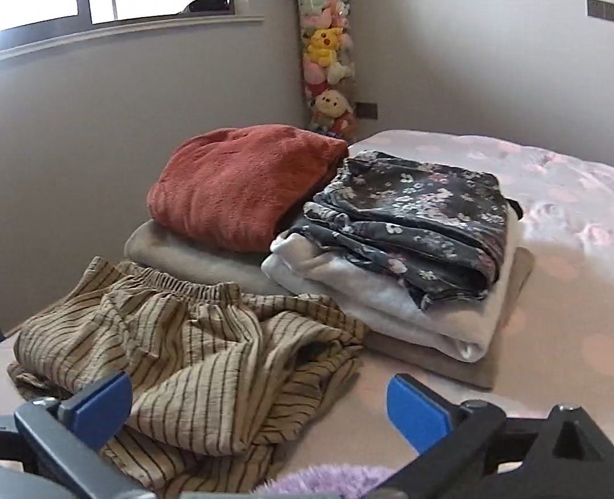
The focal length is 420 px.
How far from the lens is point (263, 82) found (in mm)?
1816

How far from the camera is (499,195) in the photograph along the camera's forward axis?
0.499 metres

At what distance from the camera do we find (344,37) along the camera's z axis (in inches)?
72.64

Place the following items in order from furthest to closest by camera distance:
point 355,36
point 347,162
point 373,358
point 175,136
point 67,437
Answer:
point 355,36 → point 175,136 → point 347,162 → point 373,358 → point 67,437

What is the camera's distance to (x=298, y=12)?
1.878 meters

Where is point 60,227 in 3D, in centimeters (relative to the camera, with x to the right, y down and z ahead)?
(-77.6, -8.0, 119.5)

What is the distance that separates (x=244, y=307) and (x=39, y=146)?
1055 mm

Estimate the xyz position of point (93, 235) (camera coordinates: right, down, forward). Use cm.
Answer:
(-71.4, -5.5, 131.1)

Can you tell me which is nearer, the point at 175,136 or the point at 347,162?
the point at 347,162

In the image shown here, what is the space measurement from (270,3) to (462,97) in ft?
3.158

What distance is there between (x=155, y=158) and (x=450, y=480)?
1.544 metres

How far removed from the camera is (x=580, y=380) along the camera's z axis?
38.5 cm

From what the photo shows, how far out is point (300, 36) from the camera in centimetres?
193.0

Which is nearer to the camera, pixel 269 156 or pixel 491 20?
pixel 269 156

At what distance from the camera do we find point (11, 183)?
1.019 meters

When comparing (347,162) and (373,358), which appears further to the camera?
(347,162)

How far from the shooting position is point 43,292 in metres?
1.192

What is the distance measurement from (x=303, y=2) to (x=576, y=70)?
1255mm

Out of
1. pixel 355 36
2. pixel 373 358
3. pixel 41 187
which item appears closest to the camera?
pixel 373 358

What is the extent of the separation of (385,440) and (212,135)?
508mm

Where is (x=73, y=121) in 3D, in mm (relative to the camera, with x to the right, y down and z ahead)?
(-712, -412, 1144)

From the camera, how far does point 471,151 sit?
106.8 cm

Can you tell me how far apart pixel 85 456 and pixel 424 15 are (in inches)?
81.37
